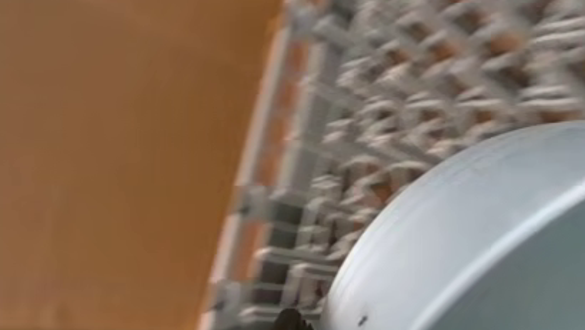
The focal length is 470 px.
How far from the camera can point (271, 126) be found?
457 mm

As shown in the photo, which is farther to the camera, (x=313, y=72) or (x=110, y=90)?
(x=110, y=90)

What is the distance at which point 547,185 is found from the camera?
0.065m

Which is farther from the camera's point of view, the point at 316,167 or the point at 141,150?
the point at 141,150

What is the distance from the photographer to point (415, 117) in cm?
40.6

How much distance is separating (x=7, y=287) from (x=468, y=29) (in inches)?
21.34

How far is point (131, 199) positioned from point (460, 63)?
0.417 metres

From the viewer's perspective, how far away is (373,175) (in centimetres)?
42.8

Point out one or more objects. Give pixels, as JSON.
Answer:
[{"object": "light blue bowl", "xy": [565, 285]}]

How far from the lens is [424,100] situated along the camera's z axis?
40.0cm

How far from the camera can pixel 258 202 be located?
0.454 m

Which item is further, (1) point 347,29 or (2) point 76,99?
(2) point 76,99

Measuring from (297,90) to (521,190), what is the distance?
41.0cm

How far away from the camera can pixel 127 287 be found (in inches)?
23.39

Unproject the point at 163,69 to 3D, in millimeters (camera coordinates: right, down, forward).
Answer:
(-162, -120, 592)

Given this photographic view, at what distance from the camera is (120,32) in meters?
0.558

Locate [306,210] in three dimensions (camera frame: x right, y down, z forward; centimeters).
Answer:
(1.4, 4.7, 47.6)

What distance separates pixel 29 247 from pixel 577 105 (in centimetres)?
54.9
